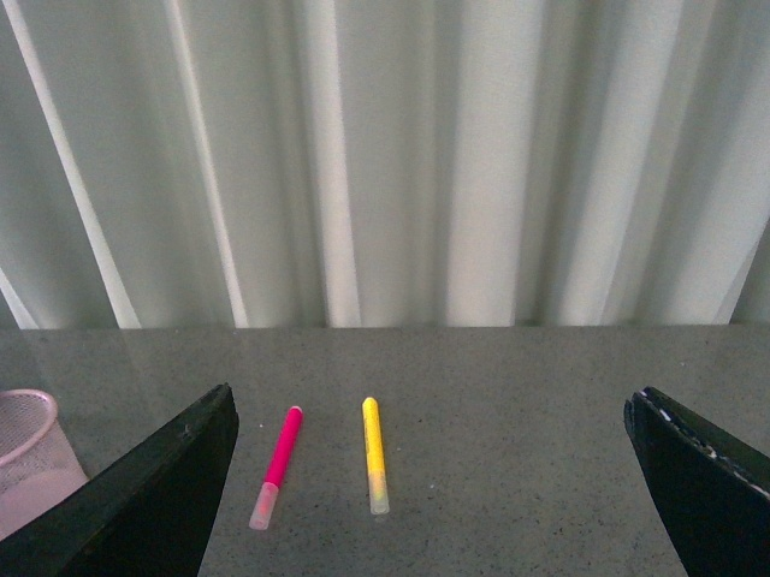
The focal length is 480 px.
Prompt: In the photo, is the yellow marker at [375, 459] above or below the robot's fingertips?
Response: below

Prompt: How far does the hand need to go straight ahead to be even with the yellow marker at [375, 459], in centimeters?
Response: 23.0 cm

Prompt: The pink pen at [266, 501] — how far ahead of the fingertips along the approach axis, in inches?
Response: 7.4 in

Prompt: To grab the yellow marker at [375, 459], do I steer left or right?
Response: left

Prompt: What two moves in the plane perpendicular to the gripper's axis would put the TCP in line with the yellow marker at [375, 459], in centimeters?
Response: left 1.8 cm, down 28.4 cm

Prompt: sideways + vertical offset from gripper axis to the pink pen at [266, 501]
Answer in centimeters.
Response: left 11.1 cm, down 28.8 cm

